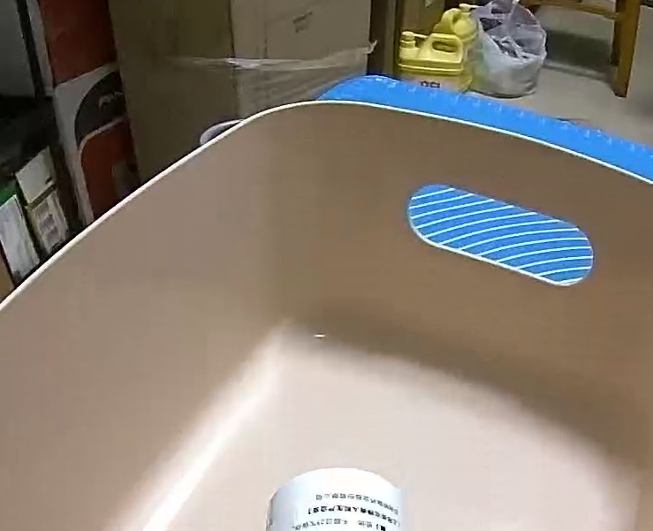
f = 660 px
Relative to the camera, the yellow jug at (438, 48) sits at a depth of 1.47m.
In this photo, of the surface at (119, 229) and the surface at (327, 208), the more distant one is the surface at (327, 208).
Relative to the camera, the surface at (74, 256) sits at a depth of 0.20m.
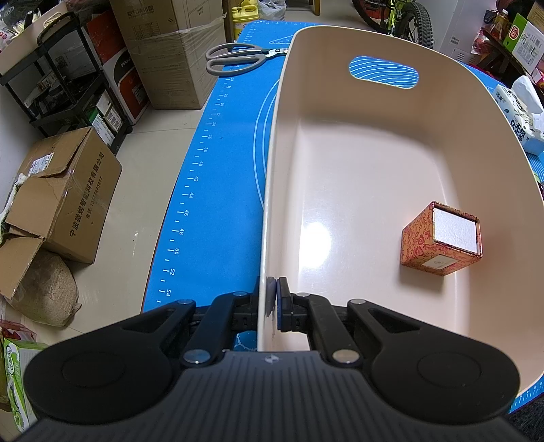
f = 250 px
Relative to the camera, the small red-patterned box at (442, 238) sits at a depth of 0.16m.
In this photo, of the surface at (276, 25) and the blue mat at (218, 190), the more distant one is the surface at (276, 25).
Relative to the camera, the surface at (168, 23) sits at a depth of 0.57m.
